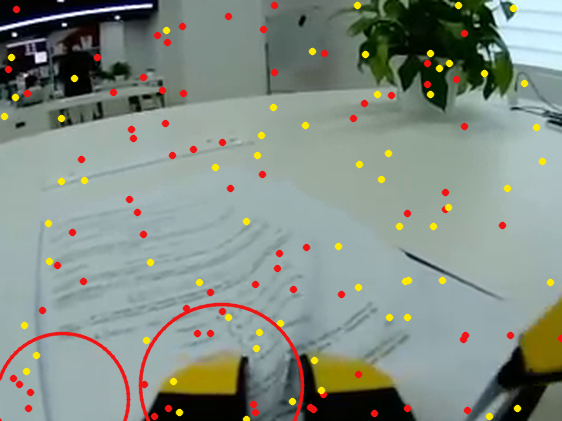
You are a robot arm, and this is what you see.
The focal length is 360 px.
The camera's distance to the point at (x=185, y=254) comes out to 193 millimeters.
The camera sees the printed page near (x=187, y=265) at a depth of 182 millimeters.
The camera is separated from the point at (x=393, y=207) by 267 millimeters.
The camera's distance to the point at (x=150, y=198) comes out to 274 millimeters.
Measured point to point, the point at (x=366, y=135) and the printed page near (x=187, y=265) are 401 millimeters apart.
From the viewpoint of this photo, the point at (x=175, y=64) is 2579 millimeters away.
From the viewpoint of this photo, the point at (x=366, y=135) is 512 millimeters away.
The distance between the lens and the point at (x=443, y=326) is 129 millimeters.
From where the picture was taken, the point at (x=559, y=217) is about 231 millimeters away.
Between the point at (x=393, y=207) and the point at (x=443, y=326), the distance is 148 millimeters.
